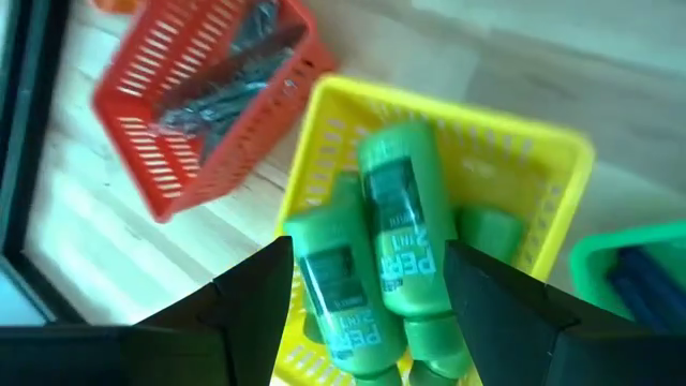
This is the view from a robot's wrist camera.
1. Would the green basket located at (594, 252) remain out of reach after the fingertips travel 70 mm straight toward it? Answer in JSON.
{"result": true}
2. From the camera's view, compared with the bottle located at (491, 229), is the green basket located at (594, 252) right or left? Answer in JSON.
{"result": "right"}
